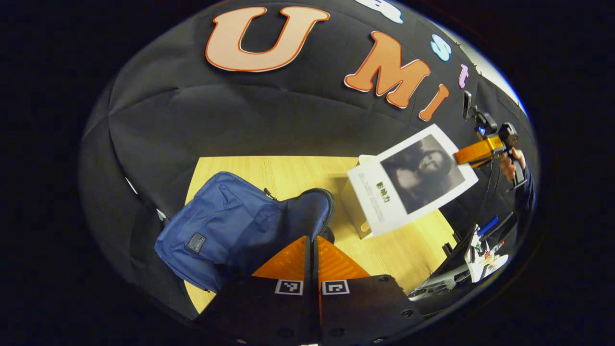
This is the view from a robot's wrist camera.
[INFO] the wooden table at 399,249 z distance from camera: 43.0 cm.
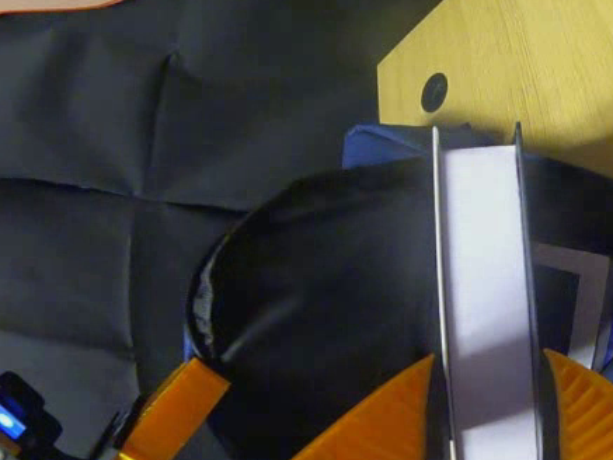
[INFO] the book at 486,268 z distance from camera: 15.6 cm.
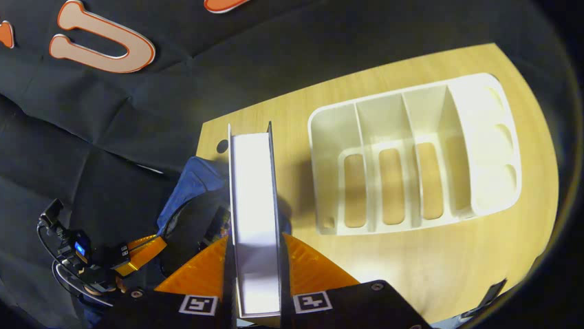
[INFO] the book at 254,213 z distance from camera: 16.1 cm.
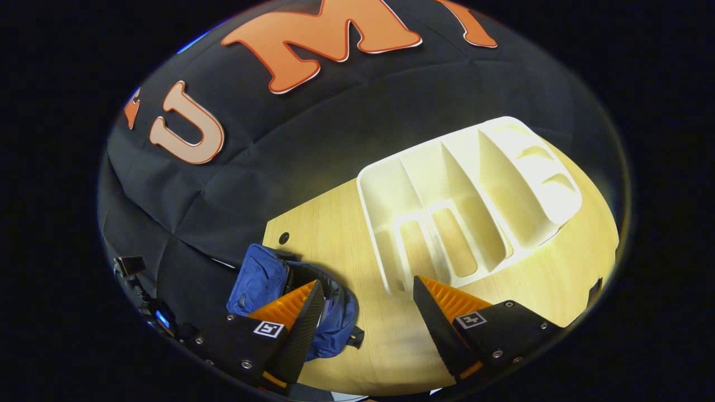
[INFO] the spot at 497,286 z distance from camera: 22.9 cm.
